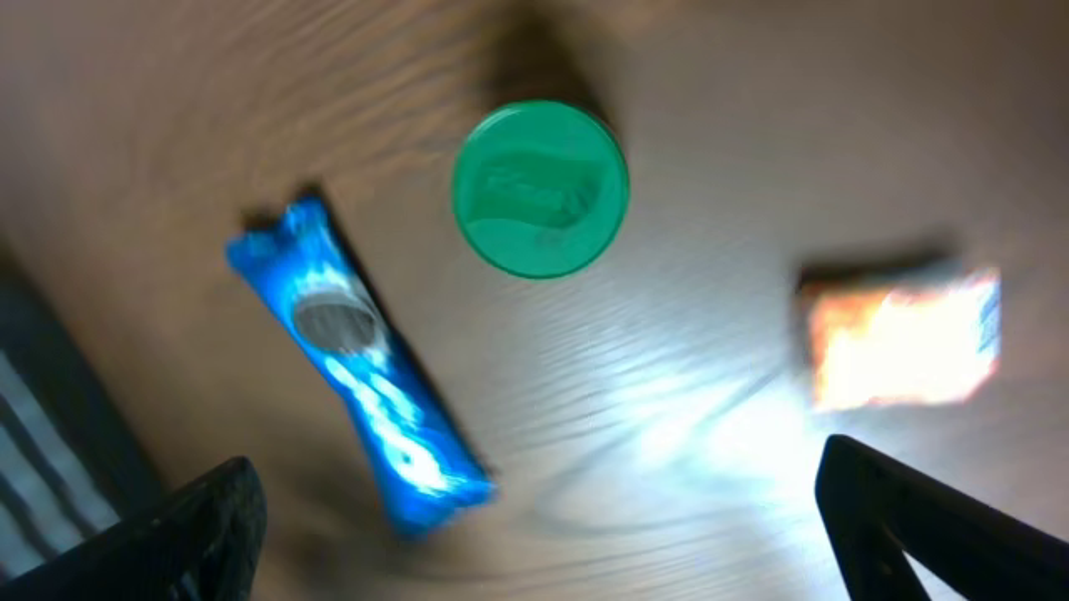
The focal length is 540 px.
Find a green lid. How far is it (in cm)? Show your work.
Location: (543, 187)
Endpoints: (451, 189), (628, 189)
Size in the image = 628 - 451 = 177 px
Physical size ~ 6.4 cm
Distance = focal length * physical size / size in the image = 540 * 6.4 / 177 = 19.5 cm
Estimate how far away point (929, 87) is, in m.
0.240
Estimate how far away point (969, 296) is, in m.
0.237
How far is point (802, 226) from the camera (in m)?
0.266
